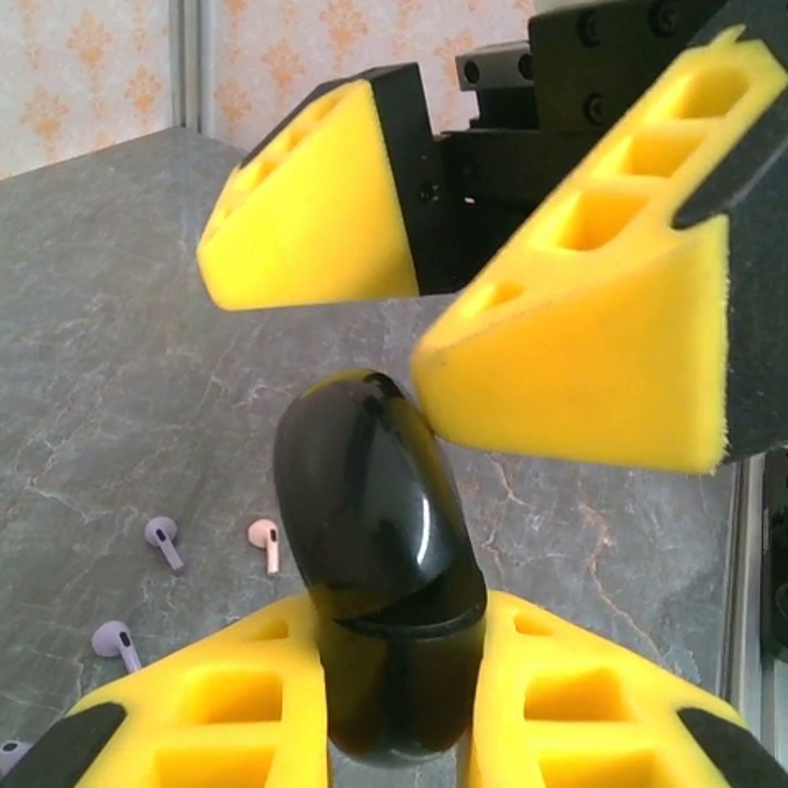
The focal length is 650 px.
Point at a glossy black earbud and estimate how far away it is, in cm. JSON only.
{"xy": [366, 491], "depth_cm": 7.0}
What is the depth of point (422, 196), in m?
0.176
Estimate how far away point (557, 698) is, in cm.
6.8
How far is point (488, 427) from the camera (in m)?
0.083
